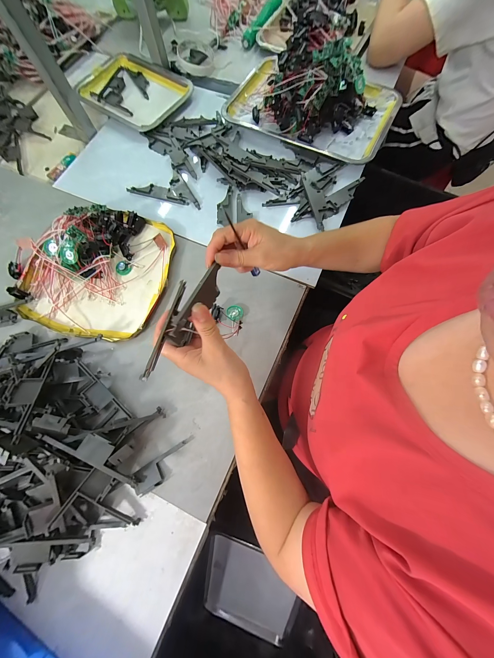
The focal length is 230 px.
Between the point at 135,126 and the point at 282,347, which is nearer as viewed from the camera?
the point at 282,347

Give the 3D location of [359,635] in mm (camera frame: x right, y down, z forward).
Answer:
(81, 222, 167)

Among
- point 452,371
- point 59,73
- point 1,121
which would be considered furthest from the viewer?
point 1,121

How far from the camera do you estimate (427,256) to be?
0.219 meters

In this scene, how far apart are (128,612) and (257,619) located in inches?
23.23

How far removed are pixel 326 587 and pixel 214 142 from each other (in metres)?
0.697

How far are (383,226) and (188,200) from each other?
36.7cm

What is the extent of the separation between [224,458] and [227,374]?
0.562 ft

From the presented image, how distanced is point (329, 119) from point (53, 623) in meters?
0.996

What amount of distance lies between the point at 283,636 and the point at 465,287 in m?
0.977

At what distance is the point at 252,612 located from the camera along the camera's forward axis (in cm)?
65.7

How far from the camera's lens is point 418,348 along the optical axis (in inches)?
8.16

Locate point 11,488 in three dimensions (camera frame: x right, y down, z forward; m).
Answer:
(-0.310, 0.210, 0.304)

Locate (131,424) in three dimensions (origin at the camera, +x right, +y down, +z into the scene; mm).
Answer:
(-167, 139, 335)

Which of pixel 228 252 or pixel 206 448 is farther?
pixel 206 448

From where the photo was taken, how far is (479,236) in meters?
0.185

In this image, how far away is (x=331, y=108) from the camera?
0.512m

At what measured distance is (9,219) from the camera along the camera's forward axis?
1.565ft

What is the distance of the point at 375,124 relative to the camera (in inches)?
20.44

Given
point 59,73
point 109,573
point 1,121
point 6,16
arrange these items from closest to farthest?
point 109,573 → point 6,16 → point 59,73 → point 1,121

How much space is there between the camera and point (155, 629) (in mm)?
296

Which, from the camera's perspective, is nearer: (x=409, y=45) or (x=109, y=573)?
(x=109, y=573)

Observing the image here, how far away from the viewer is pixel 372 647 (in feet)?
0.521
